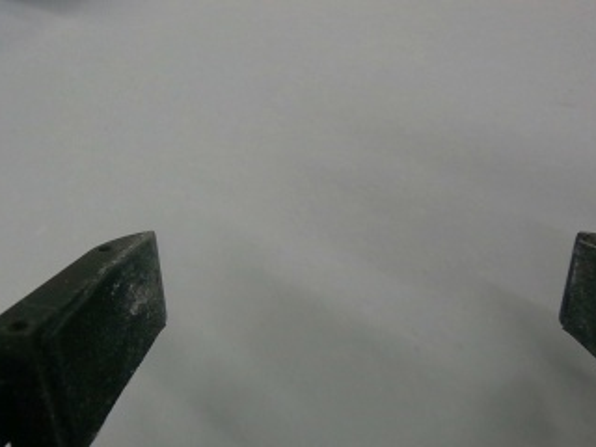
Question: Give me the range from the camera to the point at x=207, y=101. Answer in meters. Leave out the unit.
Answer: 0.158

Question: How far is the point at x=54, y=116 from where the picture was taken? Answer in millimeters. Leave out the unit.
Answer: 171

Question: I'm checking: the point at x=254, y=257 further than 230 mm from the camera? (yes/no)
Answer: no

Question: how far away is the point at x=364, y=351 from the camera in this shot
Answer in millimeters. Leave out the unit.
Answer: 100

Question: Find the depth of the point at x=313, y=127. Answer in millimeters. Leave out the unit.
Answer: 141

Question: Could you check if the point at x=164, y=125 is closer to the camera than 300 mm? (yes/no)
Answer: yes

